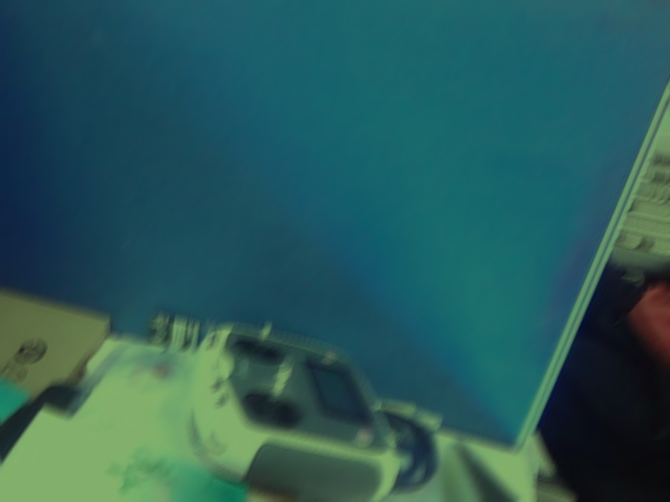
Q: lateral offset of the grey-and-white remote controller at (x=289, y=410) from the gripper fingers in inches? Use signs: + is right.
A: +1.4
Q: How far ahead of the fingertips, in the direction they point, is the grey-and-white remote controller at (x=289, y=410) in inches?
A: 11.3
